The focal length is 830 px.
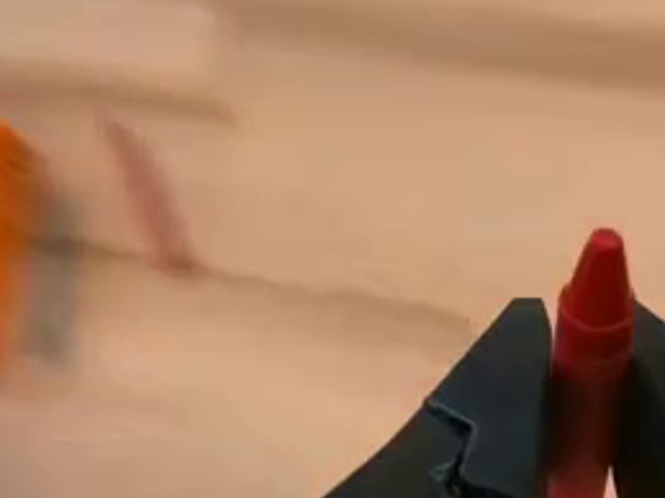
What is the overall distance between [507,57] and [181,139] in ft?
0.571

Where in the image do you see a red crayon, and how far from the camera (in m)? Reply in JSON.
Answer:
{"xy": [573, 417], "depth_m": 0.091}

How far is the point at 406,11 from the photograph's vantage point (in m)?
0.399

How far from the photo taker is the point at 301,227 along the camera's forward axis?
40.8cm

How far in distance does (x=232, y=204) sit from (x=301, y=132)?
4.9 cm

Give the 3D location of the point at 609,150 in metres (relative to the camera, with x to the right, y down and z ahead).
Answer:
(0.121, -0.043, 0.347)

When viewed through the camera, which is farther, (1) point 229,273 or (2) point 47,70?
(2) point 47,70

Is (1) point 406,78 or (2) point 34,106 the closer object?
(1) point 406,78

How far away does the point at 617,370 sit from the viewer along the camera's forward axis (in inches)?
3.38

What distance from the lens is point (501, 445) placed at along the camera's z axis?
2.63 inches

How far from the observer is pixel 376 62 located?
15.85 inches

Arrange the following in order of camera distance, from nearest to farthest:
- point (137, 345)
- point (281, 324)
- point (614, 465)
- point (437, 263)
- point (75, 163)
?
point (614, 465) < point (437, 263) < point (281, 324) < point (137, 345) < point (75, 163)

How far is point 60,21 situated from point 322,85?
0.557 feet

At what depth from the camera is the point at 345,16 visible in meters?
0.414

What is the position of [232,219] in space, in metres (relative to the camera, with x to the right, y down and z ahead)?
(-0.046, -0.015, 0.425)

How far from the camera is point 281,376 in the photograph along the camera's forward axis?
1.321 feet

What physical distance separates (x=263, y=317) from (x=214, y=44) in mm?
145

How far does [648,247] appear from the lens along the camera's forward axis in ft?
1.097
